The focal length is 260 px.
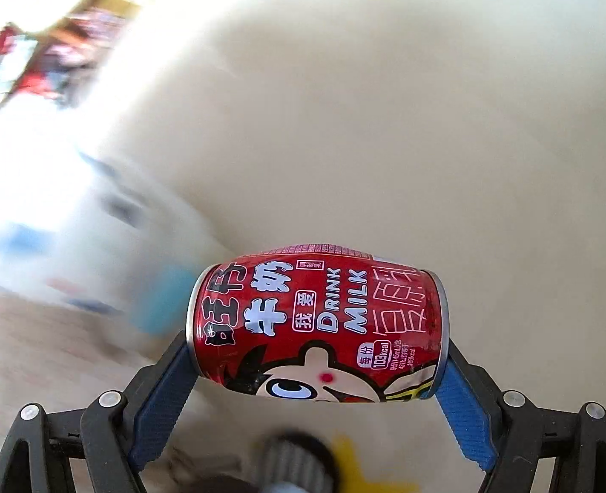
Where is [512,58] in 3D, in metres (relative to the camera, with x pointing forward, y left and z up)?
(0.201, -0.203, 0.183)

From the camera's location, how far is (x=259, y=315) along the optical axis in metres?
0.08

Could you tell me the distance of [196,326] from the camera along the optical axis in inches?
3.30

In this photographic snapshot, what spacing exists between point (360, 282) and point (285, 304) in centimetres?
2.1

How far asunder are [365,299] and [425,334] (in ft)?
0.07

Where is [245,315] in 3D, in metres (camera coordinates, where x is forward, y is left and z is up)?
(0.079, 0.015, -0.018)

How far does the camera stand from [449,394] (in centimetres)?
7.4

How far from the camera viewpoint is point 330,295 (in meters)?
0.08

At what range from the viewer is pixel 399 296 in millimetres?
81

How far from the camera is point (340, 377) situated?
0.08m

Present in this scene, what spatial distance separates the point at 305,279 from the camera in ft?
0.27

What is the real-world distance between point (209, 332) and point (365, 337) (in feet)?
0.14

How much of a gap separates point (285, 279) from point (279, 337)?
1.6cm

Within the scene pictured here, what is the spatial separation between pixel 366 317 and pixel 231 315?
3.6cm

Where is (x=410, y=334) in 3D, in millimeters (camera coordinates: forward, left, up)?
(76, -29, -24)

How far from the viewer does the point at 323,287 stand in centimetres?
8.1

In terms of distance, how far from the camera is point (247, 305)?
0.264 feet

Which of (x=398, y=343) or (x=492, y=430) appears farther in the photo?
(x=398, y=343)
